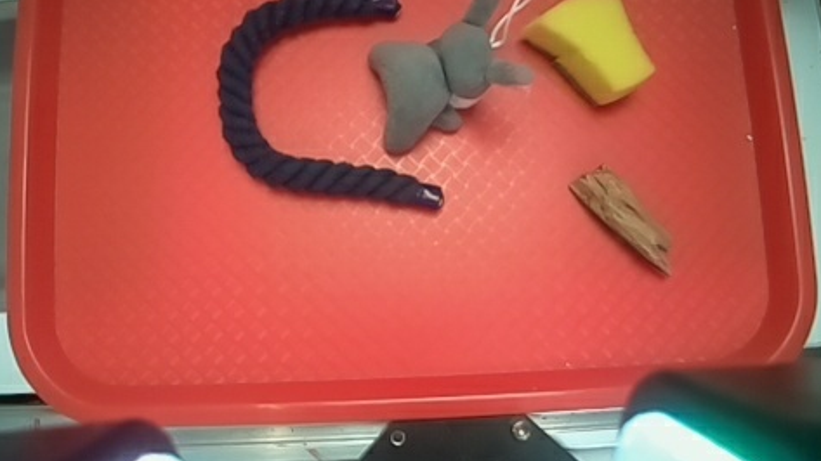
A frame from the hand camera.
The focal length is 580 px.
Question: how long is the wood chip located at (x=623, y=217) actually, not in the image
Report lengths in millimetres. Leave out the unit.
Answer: 58

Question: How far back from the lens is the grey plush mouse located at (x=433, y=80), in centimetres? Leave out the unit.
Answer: 26.4

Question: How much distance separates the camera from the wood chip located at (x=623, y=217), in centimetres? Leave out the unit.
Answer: 27.5

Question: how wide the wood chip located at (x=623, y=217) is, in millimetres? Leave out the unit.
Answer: 20

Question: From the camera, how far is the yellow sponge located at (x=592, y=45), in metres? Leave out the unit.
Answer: 0.271

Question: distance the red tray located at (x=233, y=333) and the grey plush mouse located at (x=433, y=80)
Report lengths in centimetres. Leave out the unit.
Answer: 15.7

